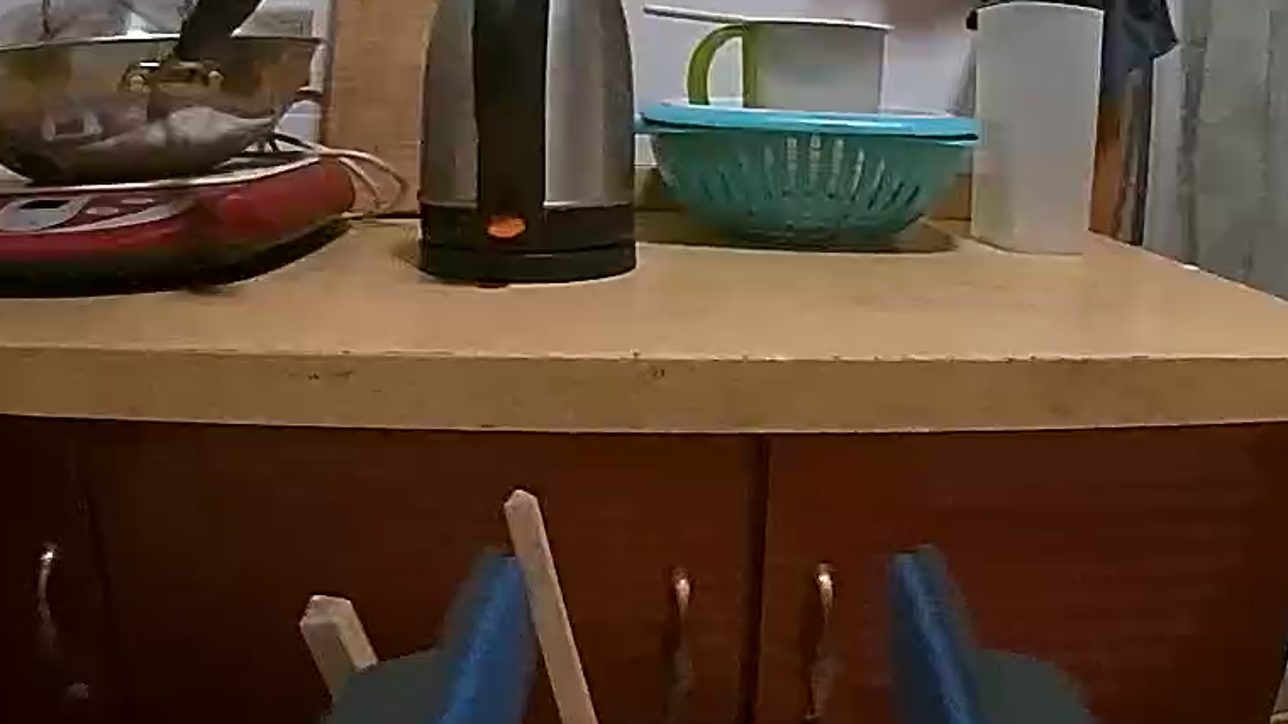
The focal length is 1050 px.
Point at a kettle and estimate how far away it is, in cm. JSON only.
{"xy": [527, 107], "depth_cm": 61.9}
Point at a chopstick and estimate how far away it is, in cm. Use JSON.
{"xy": [570, 684], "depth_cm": 19.3}
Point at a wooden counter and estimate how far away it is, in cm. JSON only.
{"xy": [544, 345], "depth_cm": 50.8}
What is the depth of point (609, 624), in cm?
53.2
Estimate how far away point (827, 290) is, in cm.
66.1
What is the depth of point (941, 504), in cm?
53.3
